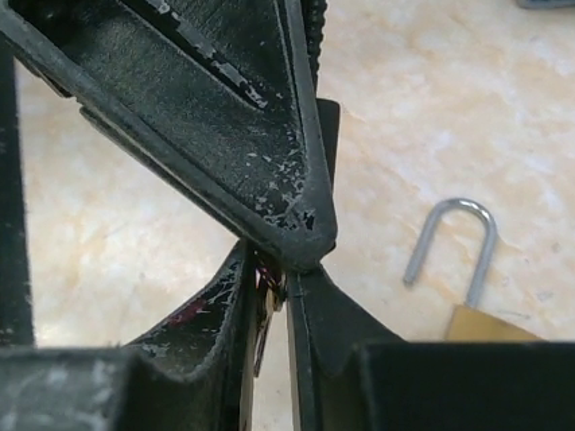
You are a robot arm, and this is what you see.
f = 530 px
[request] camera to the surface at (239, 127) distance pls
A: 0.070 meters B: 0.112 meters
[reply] B
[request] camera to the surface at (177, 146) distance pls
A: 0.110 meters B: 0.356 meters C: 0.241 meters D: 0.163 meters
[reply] A
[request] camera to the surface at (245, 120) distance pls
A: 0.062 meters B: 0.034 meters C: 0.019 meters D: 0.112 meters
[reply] D
